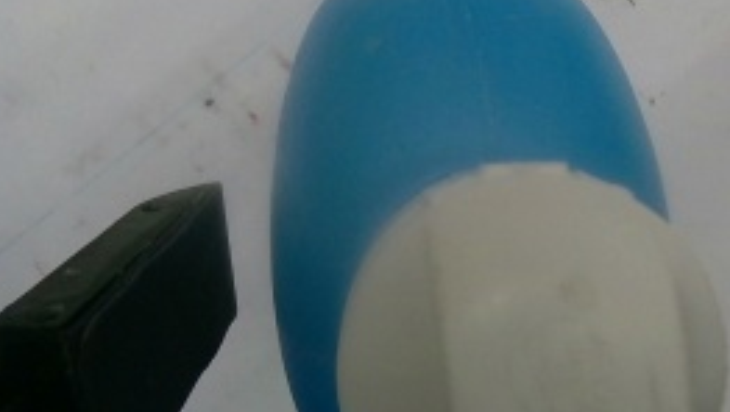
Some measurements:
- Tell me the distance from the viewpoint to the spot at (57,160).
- about 23.7 centimetres
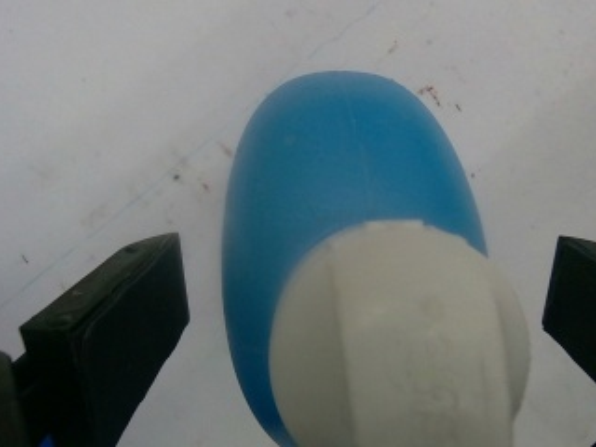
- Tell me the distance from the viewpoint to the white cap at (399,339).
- about 4.1 centimetres
